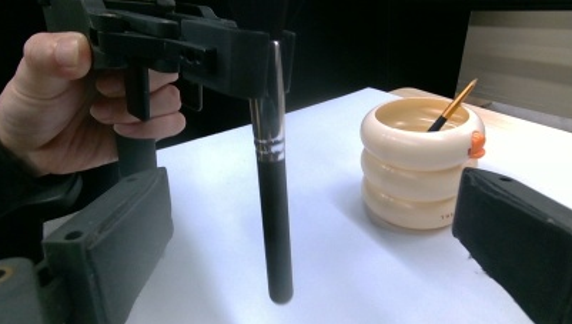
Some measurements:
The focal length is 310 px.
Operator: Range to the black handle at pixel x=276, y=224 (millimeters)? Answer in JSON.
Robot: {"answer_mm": 134}
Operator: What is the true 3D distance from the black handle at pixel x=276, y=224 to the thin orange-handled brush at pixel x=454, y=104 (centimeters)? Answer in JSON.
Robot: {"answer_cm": 22.4}
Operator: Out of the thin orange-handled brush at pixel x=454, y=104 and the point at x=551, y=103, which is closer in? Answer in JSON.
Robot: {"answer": "thin orange-handled brush at pixel x=454, y=104"}
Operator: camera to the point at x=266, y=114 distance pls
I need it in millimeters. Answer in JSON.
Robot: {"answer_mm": 114}
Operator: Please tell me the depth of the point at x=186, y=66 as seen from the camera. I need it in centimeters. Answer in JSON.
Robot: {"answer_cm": 12.4}
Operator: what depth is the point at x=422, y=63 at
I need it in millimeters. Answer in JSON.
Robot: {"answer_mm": 1266}
